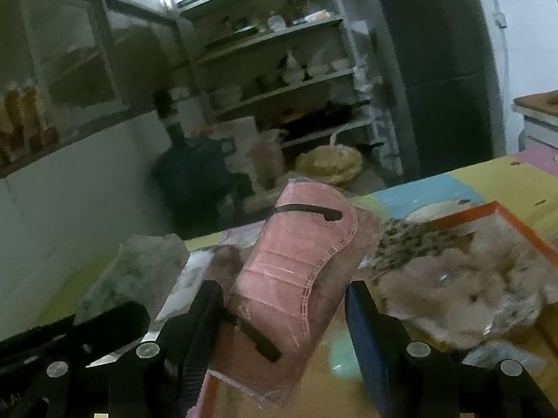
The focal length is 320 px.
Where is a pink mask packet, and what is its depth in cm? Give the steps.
Location: (298, 286)
Opposite edges: (243, 264), (333, 315)
Size in pixels = sqrt((333 - 243)**2 + (315 - 264)**2) = 103 px
Physical size ~ 3.9 cm
Depth = focal length * physical size / size in pixels = 320 * 3.9 / 103 = 12.1 cm
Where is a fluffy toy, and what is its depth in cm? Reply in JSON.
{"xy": [464, 291], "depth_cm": 16.4}
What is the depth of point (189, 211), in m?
1.12
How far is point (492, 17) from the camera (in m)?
1.44
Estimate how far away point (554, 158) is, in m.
0.38
